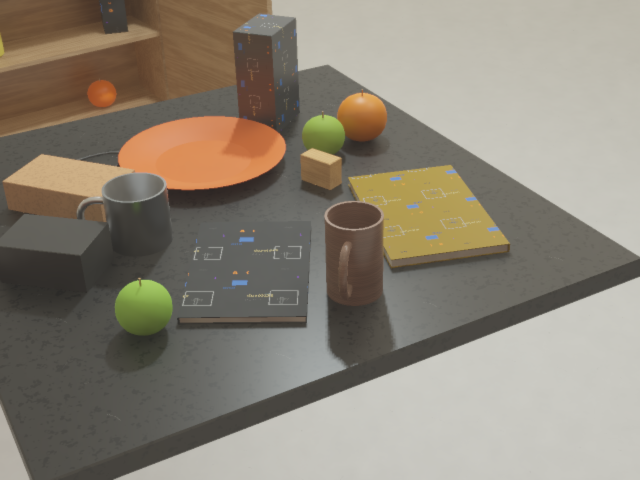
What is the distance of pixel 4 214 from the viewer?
1334 mm

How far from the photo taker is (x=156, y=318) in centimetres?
105.1

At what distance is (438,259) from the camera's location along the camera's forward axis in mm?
1200

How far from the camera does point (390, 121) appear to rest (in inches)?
62.01

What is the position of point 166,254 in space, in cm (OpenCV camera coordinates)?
(-20.1, 1.9, 123.1)

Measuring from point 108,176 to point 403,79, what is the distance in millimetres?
3075

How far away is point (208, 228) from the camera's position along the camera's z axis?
4.154 ft

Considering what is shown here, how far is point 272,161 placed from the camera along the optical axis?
1.42 m

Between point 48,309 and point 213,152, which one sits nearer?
point 48,309

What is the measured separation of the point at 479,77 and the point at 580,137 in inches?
28.42

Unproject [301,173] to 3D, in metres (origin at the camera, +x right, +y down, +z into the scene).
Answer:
(-0.027, -0.099, 1.394)

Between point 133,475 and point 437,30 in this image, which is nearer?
point 133,475

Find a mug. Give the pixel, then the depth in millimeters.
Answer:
[135,218], 1199 millimeters

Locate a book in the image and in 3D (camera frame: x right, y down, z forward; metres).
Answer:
(248, 274), at (-0.089, 0.043, 1.167)

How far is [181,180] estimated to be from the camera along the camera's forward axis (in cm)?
140.1

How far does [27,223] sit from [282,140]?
17.19 inches

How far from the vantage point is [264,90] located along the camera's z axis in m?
1.50

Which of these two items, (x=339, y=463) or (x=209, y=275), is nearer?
(x=209, y=275)

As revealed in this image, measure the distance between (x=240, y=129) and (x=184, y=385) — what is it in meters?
0.62
